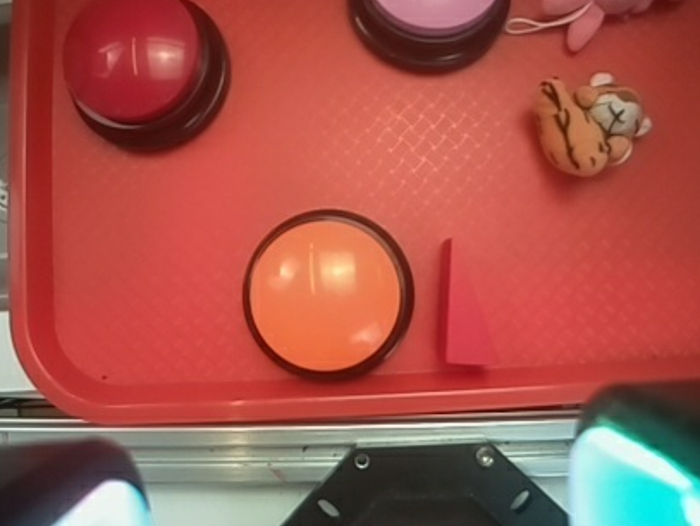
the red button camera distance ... 27.9 centimeters
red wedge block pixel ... [461, 306]
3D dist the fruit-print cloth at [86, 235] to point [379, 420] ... Not in this picture
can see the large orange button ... Y
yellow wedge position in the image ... Not visible
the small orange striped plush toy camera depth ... 27.6 centimeters
